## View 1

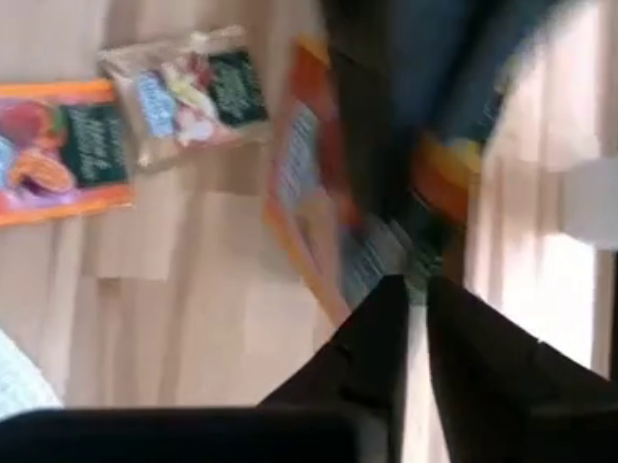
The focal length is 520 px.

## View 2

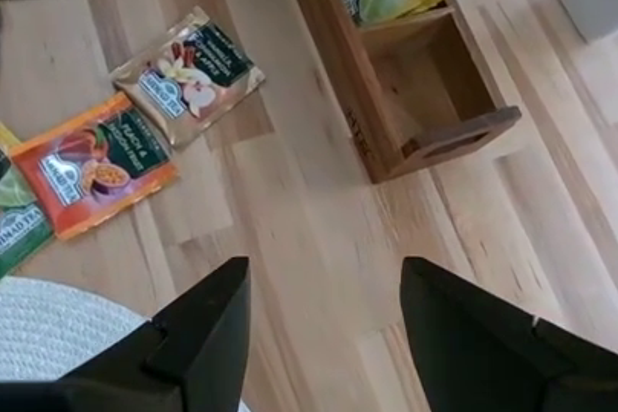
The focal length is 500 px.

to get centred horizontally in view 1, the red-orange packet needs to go right.
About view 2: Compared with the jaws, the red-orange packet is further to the left in the image.
